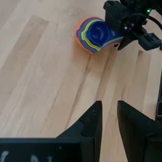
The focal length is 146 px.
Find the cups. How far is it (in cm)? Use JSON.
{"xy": [95, 33], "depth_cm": 35.4}
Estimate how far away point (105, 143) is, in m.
0.353
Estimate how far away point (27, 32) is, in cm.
37.9
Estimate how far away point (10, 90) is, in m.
0.329
